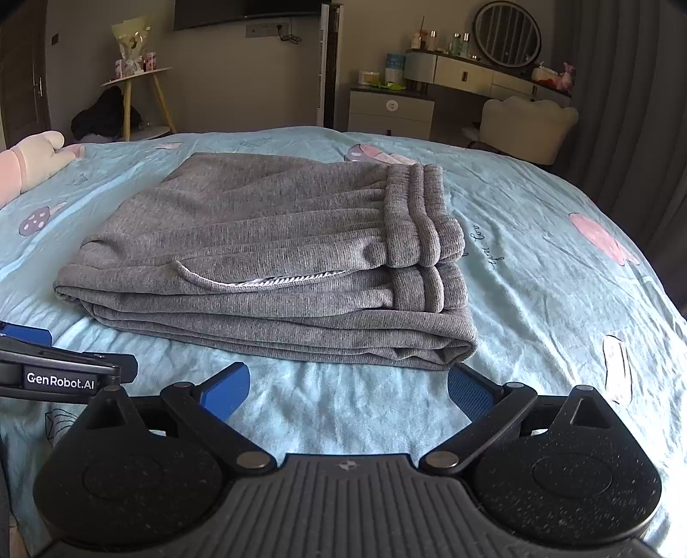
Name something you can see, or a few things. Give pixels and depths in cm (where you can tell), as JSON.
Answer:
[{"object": "round mirror", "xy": [507, 38]}, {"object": "white cabinet", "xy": [390, 109], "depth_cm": 131.3}, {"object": "small round side table", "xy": [138, 75], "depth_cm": 118.0}, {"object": "cream chair", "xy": [523, 125], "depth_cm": 107.0}]

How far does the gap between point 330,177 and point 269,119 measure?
1742mm

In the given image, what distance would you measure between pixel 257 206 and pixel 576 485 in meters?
0.268

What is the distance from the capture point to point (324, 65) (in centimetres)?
130.5

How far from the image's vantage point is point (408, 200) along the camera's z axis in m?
0.224

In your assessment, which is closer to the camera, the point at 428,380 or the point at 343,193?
the point at 428,380

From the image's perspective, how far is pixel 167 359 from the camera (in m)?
0.187

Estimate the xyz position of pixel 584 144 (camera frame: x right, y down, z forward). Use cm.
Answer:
(112.9, -68.9, 108.7)

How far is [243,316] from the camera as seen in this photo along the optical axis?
7.10 inches

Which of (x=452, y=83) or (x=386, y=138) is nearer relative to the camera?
(x=386, y=138)

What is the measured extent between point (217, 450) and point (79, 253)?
238mm

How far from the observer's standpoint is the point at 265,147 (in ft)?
1.602

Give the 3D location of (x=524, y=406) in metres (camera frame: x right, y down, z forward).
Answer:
(0.049, 0.032, 0.074)

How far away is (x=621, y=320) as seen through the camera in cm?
23.7

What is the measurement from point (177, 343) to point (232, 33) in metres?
2.008

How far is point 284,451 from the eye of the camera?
15.2 centimetres

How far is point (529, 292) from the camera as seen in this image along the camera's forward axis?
0.264 metres
